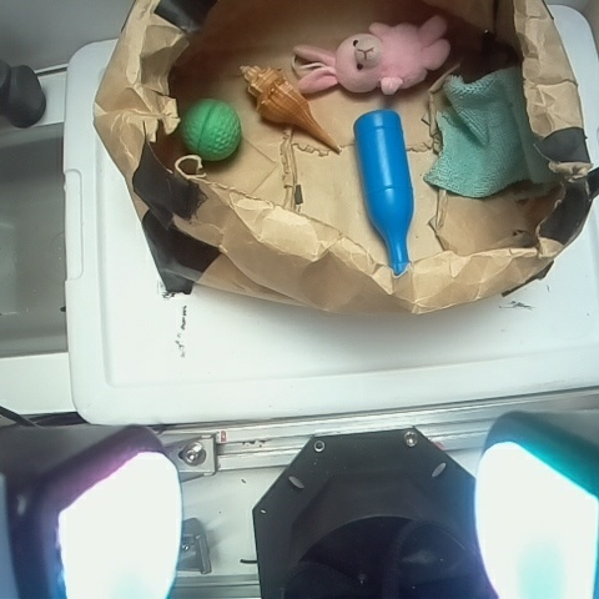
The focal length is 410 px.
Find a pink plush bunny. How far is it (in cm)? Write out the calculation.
Position in the image: (389, 59)
Endpoints: (296, 69), (449, 50)
Apparent span = sqrt((449 - 296)**2 + (69 - 50)**2) = 154 px
Physical span ~ 10.8 cm
Depth = focal length * physical span / apparent span = 410 * 10.8 / 154 = 28.8 cm
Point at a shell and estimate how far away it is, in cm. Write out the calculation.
Position in the image: (281, 105)
Endpoints: (276, 122), (303, 98)
Apparent span = sqrt((303 - 276)**2 + (122 - 98)**2) = 36 px
Physical span ~ 2.5 cm
Depth = focal length * physical span / apparent span = 410 * 2.5 / 36 = 28.5 cm
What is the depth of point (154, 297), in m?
0.29
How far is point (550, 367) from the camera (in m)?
0.28
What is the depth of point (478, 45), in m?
0.28
